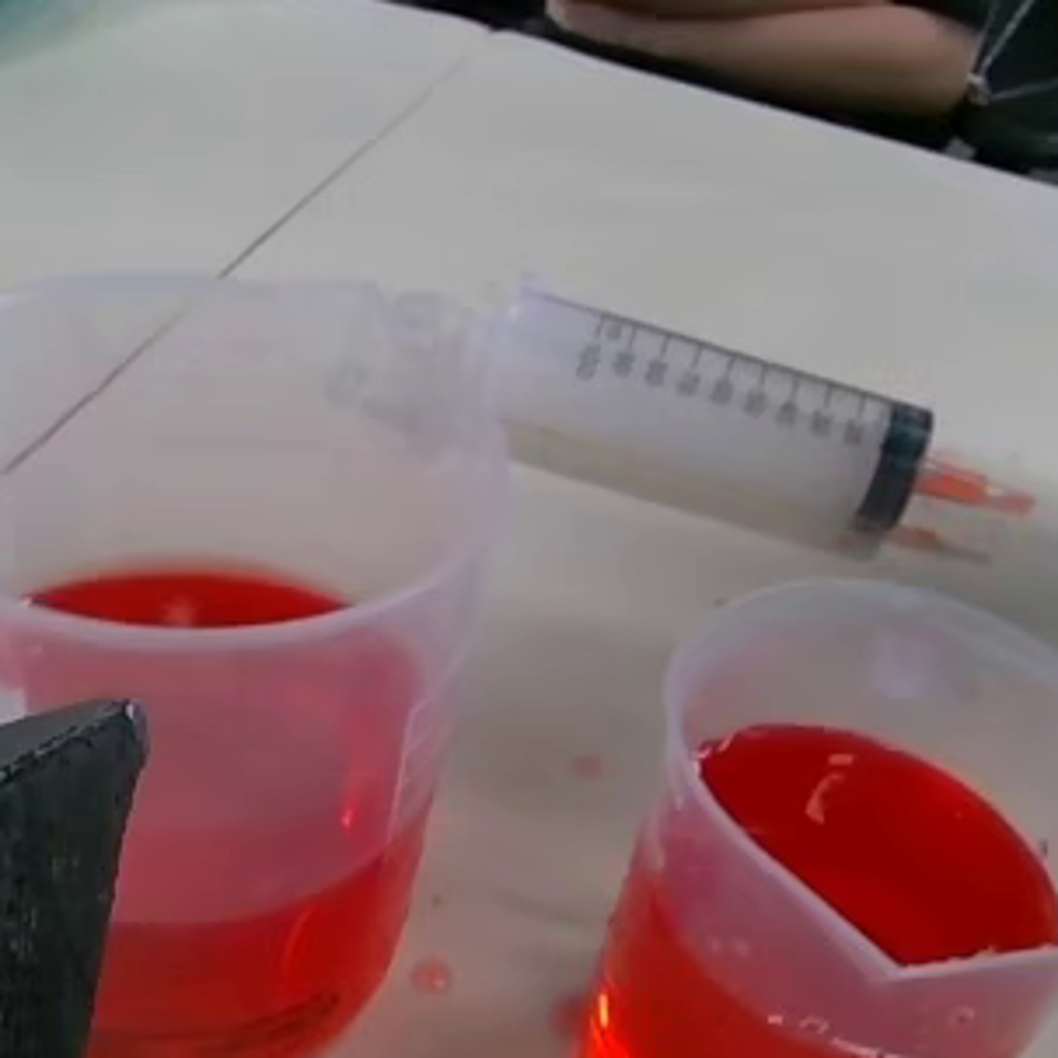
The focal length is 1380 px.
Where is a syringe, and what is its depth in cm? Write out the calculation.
Position in the image: (717, 420)
Edges: (501, 367), (996, 516)
Size in pixels = sqrt((996 - 501)^2 + (516 - 367)^2) = 517 px
Real size: about 15.8 cm
Distance = focal length * real size / size in pixels = 1380 * 15.8 / 517 = 42.2 cm
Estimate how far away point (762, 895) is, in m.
0.185
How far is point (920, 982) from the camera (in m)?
0.181
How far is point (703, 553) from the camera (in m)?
0.377
